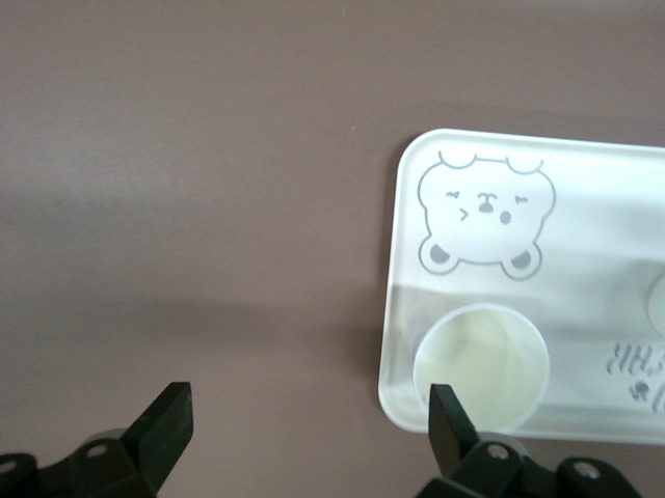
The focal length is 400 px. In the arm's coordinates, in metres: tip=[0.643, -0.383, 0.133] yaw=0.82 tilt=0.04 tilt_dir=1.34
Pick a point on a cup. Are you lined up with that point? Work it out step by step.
Cup: at (483, 350)
Where the gripper would land: (315, 324)
Gap right in the image ≈ 0.127 m
Gap up in the image ≈ -0.023 m
Image right, in the arm's axes = (cos(yaw), sin(yaw)) = (cos(0.82), sin(0.82)) = (0.682, 0.731)
Image up, in the arm's axes = (-sin(yaw), cos(yaw)) = (-0.731, 0.682)
Move = gap right × image right + gap up × image up = 0.127 × (0.682, 0.731) + (-0.023) × (-0.731, 0.682) = (0.103, 0.077) m
New position = tip + move = (0.643, -0.383) + (0.103, 0.077) = (0.746, -0.306) m
Length of the move = √(0.103² + 0.077²) = 0.129 m
Lined up (within 0.02 m)? 0.129 ≥ 0.02, so no
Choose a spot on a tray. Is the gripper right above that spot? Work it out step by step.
Tray: at (564, 249)
Where the gripper would land: (315, 324)
Gap right in the image ≈ 0.187 m
Gap up in the image ≈ 0.053 m
Image right, in the arm's axes = (cos(yaw), sin(yaw)) = (cos(0.82), sin(0.82)) = (0.682, 0.731)
Image up, in the arm's axes = (-sin(yaw), cos(yaw)) = (-0.731, 0.682)
Move = gap right × image right + gap up × image up = 0.187 × (0.682, 0.731) + 0.053 × (-0.731, 0.682) = (0.089, 0.173) m
New position = tip + move = (0.643, -0.383) + (0.089, 0.173) = (0.732, -0.210) m
Length of the move = √(0.089² + 0.173²) = 0.195 m
Lined up (within 0.02 m)? 0.195 ≥ 0.02, so no
